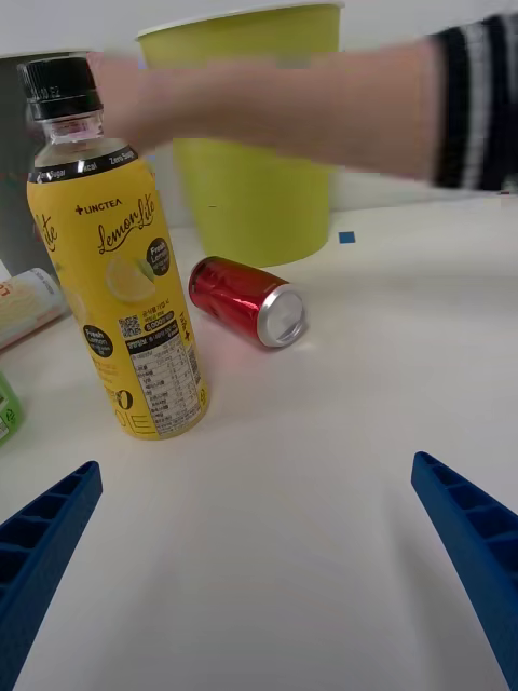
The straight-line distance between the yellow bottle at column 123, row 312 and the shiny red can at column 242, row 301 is 5.0 in.
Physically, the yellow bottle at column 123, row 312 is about 8.1 in in length.
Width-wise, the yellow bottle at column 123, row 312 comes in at 2.3 in.
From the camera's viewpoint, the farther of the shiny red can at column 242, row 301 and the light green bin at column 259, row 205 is the light green bin.
